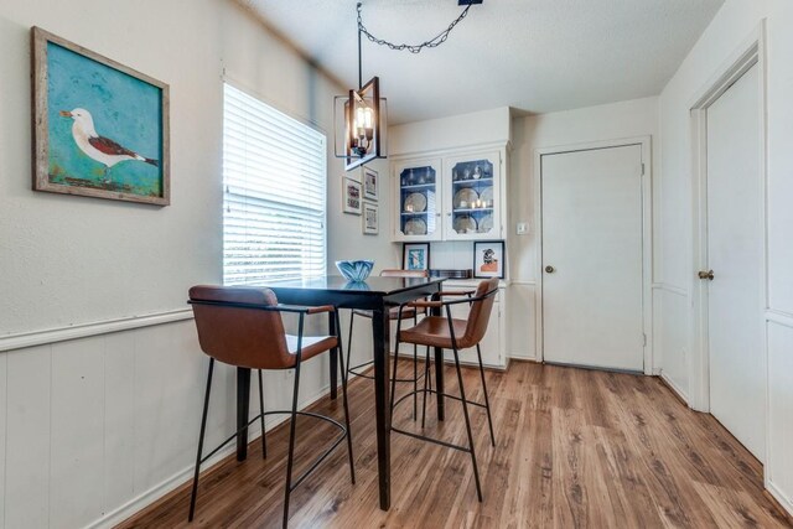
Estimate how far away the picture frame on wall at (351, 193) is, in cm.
300.0
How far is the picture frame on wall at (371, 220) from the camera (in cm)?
332.4
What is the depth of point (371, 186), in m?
3.33
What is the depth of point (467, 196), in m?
3.56
